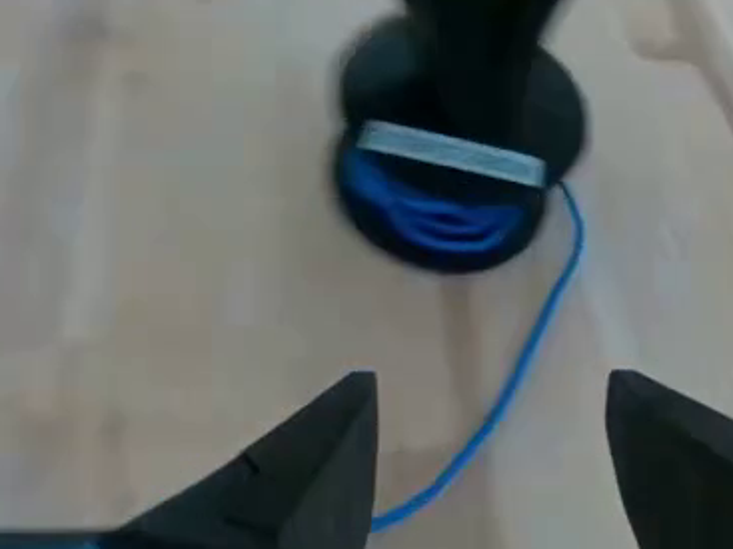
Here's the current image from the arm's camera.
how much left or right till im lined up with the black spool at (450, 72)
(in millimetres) left 7
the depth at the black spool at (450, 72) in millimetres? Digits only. 153
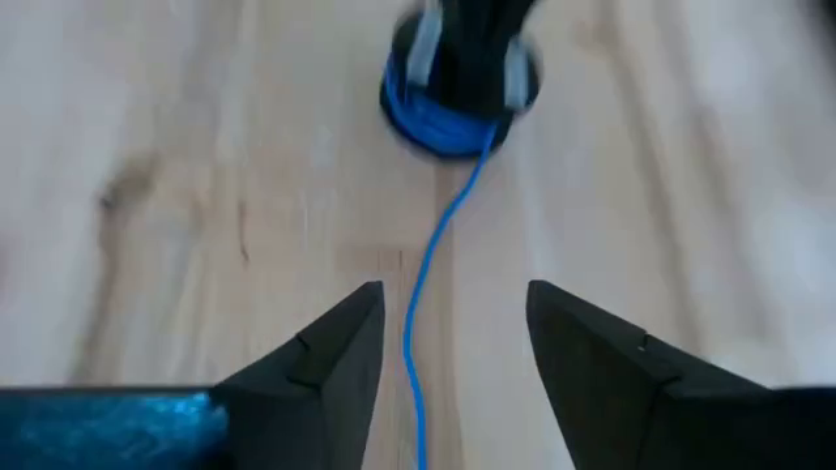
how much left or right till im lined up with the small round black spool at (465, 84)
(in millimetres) right 10
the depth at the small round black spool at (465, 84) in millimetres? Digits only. 174
